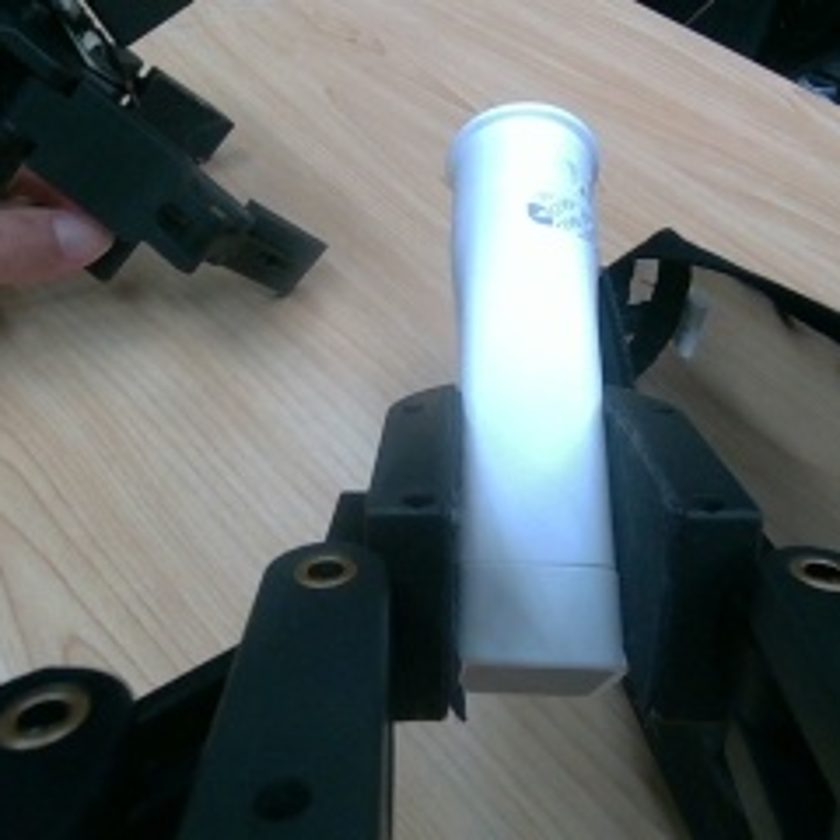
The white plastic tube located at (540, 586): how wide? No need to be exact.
Close to 2 cm.
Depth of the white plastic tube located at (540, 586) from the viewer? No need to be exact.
Around 9 cm.
